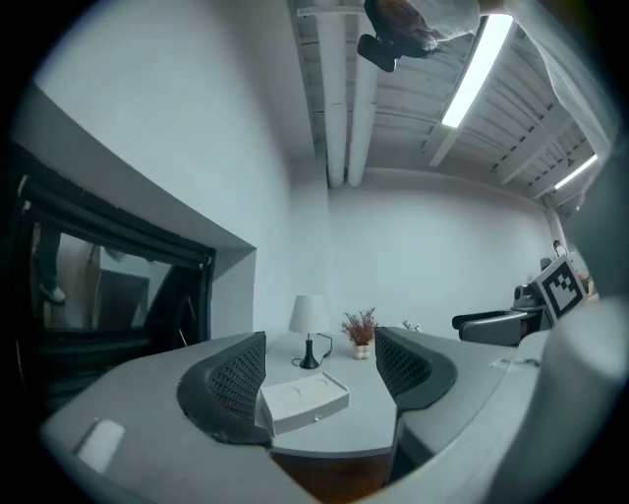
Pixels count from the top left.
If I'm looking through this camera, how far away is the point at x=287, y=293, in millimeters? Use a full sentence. The depth of the point at x=287, y=293 is 1270 millimeters.
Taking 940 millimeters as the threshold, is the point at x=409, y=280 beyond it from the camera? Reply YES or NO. YES
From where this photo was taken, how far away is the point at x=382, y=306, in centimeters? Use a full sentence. From the viewpoint of this photo, the point at x=382, y=306 is 129.5 centimeters away.
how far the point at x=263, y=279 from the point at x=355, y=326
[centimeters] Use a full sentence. The actual distance between the point at x=263, y=279 and the point at x=355, y=326 is close to 57.2 centimeters.
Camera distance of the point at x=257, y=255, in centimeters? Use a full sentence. In this image, the depth of the point at x=257, y=255 is roughly 76.8 centimeters.
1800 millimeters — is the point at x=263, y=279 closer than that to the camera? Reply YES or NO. YES
